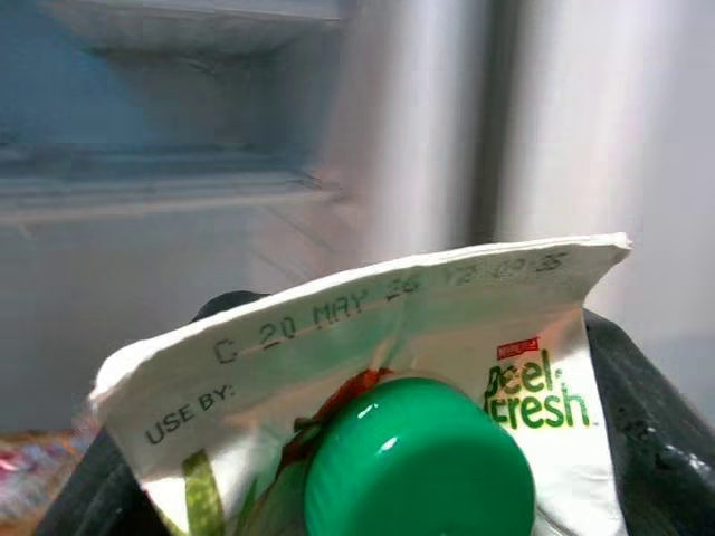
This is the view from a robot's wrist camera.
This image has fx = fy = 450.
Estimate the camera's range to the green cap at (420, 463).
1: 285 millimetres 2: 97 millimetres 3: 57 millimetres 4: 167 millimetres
3
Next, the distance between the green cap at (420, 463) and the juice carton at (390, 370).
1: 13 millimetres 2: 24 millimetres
1
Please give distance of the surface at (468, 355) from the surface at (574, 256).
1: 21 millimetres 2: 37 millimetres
1
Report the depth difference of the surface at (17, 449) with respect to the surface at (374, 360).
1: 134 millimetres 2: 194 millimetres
2
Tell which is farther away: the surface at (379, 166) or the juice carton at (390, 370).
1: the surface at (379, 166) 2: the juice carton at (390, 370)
1
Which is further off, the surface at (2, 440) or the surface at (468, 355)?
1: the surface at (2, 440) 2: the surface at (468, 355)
1
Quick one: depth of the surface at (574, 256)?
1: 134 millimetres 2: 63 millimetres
2
